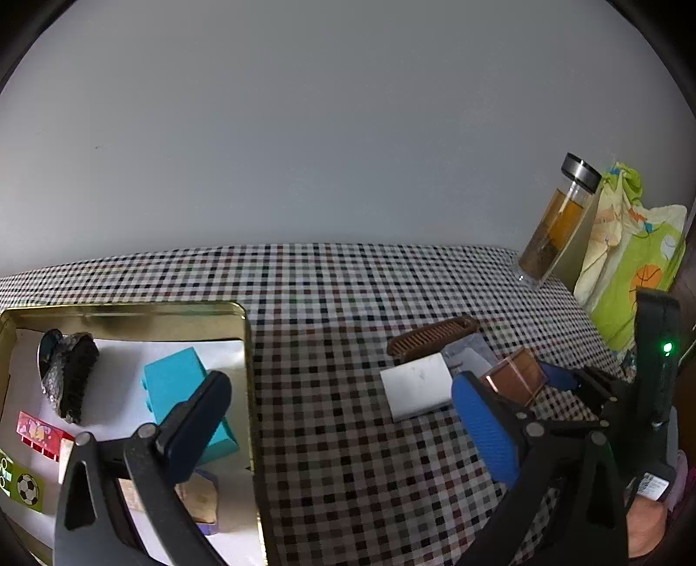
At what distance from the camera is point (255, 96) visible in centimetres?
18.2

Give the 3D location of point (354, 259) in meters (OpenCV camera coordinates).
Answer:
(0.016, -0.040, 0.292)

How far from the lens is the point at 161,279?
222 mm

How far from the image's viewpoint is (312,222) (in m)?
0.29

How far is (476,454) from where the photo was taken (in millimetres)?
151

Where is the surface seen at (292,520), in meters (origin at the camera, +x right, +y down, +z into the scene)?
(-0.028, 0.129, 0.110)

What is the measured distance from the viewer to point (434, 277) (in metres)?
0.29

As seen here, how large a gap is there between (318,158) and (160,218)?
0.18 meters

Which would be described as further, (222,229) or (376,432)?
(222,229)

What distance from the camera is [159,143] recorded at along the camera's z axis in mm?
182

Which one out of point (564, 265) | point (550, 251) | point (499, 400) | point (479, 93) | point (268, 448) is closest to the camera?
point (499, 400)

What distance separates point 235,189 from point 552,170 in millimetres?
466

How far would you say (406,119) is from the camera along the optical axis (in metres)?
0.23

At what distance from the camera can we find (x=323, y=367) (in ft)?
0.63

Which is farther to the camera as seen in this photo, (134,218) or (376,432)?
(134,218)

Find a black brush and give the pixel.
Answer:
(70, 375)

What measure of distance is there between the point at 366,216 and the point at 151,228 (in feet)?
0.83

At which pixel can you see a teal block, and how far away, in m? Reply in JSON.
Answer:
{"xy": [179, 383], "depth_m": 0.122}

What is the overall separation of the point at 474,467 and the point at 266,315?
205 millimetres

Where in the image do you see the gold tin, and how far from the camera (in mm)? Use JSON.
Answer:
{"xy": [126, 311], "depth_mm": 143}
